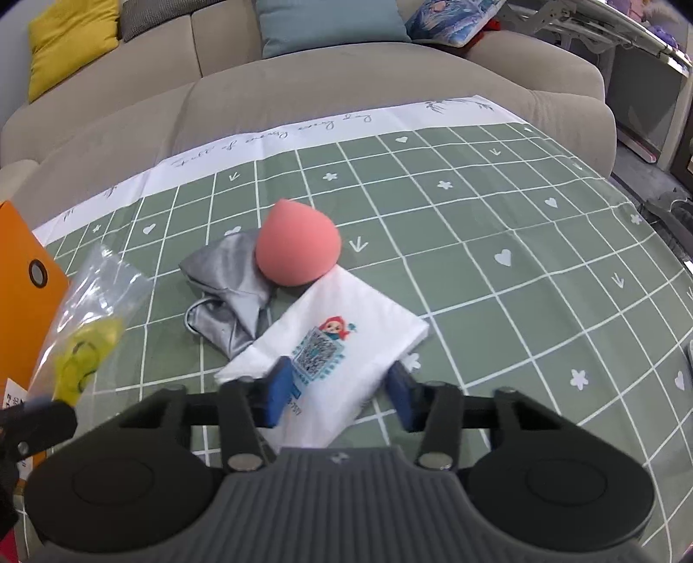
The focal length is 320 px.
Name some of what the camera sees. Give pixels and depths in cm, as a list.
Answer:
- white packet [341, 341]: 15.9 cm

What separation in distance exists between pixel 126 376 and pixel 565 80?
0.89 meters

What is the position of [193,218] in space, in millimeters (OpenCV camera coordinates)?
(-134, -67, 267)

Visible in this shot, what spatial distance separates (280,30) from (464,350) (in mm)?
919

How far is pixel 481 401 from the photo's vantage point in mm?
98

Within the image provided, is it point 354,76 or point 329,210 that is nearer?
point 329,210

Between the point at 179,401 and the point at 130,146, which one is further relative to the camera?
the point at 130,146

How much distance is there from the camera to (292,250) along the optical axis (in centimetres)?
17.5

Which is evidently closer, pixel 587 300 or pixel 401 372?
pixel 401 372

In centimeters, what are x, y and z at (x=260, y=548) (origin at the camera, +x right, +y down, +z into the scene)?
(-1.2, 3.8, 3.6)

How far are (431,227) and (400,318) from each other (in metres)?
0.09

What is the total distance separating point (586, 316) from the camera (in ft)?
0.54

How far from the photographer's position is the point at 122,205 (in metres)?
0.31

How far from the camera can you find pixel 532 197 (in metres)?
0.24

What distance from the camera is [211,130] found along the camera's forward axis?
420 millimetres

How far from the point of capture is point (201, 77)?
783mm

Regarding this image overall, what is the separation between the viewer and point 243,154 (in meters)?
0.33

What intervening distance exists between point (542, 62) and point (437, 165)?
591mm
